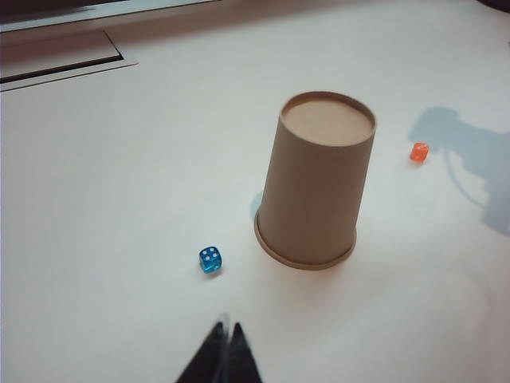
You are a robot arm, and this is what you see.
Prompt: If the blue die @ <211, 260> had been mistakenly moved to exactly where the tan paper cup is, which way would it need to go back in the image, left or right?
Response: left

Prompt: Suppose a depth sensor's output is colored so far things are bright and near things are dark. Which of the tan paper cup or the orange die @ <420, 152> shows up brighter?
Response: the orange die

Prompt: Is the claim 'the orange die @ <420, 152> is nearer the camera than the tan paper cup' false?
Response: yes

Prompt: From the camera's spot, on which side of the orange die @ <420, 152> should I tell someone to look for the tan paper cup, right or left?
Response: left

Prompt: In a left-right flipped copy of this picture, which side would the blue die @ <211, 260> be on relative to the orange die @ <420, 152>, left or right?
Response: right

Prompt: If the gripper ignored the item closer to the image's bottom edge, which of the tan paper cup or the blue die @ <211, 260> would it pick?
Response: the tan paper cup

